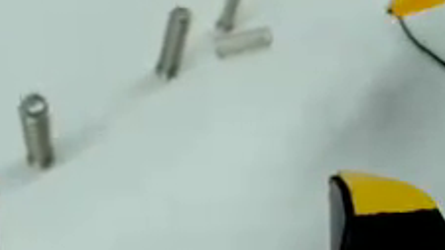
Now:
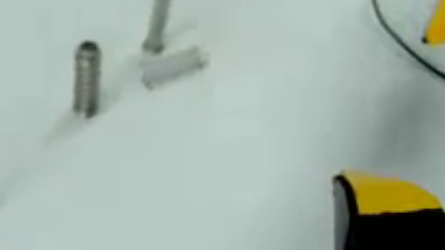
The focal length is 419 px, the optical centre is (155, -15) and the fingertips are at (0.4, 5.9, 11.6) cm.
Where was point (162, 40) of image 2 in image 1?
[233, 19]
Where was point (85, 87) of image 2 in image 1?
[171, 49]
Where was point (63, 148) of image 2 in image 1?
[142, 106]
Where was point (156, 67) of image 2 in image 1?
[227, 43]
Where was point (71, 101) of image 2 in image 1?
[156, 61]
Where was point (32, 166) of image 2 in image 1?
[115, 117]
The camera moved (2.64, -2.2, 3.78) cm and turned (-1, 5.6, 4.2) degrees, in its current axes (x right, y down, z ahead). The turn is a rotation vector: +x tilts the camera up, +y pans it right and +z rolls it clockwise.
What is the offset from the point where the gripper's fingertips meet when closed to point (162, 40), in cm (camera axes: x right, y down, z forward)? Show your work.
Same point in image 1: (233, 19)
Lens distortion: small
Corrected for the turn = (233, 19) rotated by (1, -5.6, -4.2) degrees = (193, 7)
Parallax in y = 7 - 40 = -33 px
Pixels from centre = 7 - (-15) = 22 px
Depth = (focal length * move down - pixels from centre * move ahead) / parallax = (419 * (-2.2) - 22 * 3.78) / (-33) = (-921.8 - 83.16) / (-33) = -1004.96 / (-33) = 30.5 cm
Right of the camera = (x - centre x) * depth / focal length = (162 - 155) * 30.5 / 419 = 0.5 cm
Down from the camera = (y - centre y) * depth / focal length = (40 - (-15)) * 30.5 / 419 = 4.0 cm
Offset = (right, down, depth) - fingertips = (0.5, 4.0, 30.5) - (0.4, 5.9, 11.6) = (0.1, -1.9, 18.9) cm
Between the fingers? no
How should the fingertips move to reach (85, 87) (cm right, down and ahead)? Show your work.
Same point in image 1: (171, 49)
Lens distortion: small
Corrected for the turn = (171, 49) rotated by (1, -5.6, -4.2) degrees = (134, 42)
Parallax in x = 134 - 85 = 49 px
Pixels from centre = 134 - 155 = -21 px
Depth = (focal length * move right - pixels from centre * move ahead) / parallax = (419 * 2.64 - (-21) * 3.78) / 49 = (1106.16 - (-79.38)) / 49 = 1185.54 / 49 = 24.2 cm
Right of the camera: about -4.2 cm
Down from the camera: about 6.1 cm
Offset = (right, down, depth) - fingertips = (-4.2, 6.1, 24.2) - (0.4, 5.9, 11.6) = (-4.6, 0.2, 12.6) cm
Between the fingers? no
